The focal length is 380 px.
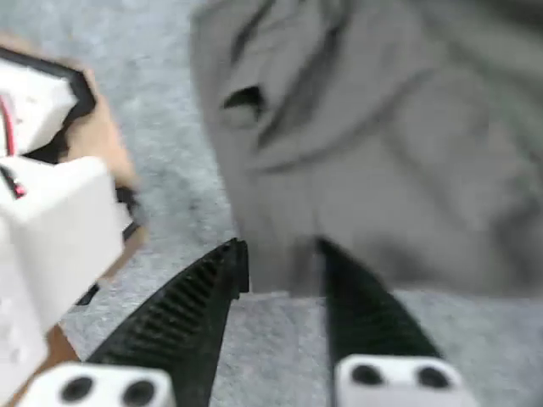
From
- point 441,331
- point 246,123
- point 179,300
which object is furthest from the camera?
point 441,331

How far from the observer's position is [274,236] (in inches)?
6.40

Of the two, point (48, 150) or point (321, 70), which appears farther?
point (48, 150)

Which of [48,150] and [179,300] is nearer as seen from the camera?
[179,300]

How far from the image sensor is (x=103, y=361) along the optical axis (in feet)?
0.26

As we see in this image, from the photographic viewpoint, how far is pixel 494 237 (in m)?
0.14

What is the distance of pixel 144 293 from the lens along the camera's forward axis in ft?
0.63

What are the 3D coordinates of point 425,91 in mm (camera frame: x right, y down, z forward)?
(52, -35, 127)

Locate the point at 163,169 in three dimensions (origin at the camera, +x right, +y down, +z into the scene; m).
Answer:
(-0.042, -0.012, 0.158)

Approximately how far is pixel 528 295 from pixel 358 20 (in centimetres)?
12.5

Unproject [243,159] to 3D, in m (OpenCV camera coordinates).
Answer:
(-0.009, -0.015, 0.150)

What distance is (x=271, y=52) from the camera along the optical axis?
5.13 inches

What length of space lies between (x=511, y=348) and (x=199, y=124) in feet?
0.54

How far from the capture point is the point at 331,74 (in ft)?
0.43

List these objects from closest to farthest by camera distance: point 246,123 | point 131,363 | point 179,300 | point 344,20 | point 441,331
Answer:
point 131,363 < point 179,300 < point 344,20 < point 246,123 < point 441,331

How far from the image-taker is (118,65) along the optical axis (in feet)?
0.47

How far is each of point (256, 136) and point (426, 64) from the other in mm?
62

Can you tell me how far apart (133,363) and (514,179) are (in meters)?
0.13

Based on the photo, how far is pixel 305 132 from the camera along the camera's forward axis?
0.14m

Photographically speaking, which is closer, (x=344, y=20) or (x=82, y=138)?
(x=344, y=20)

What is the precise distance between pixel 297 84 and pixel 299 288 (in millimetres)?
89

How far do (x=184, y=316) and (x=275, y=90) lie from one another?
8.2 cm

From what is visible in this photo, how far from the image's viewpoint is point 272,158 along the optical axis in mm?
147
